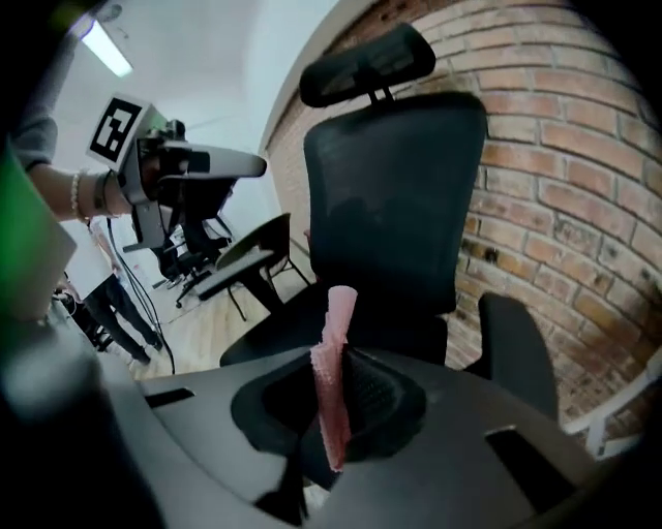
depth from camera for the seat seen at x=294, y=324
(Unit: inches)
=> 17.5
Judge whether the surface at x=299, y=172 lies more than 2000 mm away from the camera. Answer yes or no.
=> no
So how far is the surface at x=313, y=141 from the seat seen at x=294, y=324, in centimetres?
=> 60.8
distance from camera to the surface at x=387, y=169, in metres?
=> 0.354
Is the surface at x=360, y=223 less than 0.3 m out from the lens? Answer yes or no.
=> no
